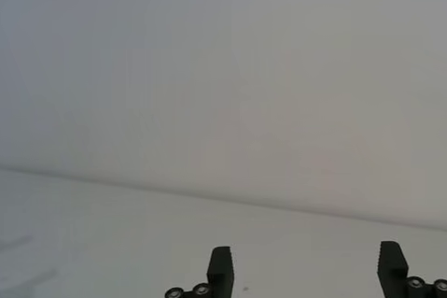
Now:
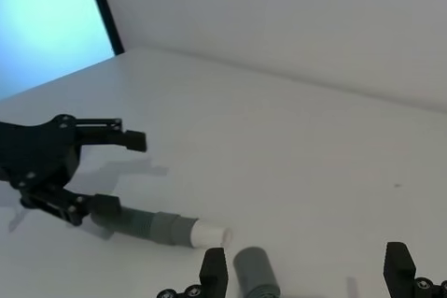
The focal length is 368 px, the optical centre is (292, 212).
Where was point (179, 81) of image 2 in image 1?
[1, 193]
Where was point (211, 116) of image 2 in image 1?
[36, 231]
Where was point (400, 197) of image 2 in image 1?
out of view
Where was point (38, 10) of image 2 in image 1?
out of view
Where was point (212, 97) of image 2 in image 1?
[41, 210]
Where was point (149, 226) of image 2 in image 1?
out of view
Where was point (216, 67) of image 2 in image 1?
[50, 176]
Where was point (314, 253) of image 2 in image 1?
out of view
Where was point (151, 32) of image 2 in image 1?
out of view
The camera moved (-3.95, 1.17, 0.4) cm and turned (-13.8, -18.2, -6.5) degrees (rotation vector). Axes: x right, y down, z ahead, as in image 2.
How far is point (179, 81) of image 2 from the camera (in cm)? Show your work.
Same point in image 1: (1, 193)
Lens distortion: too large to triangulate
Estimated depth ~ 55.3 cm
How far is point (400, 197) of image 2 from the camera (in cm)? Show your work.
Same point in image 1: out of view, so can't triangulate
Estimated depth ~ 34.3 cm
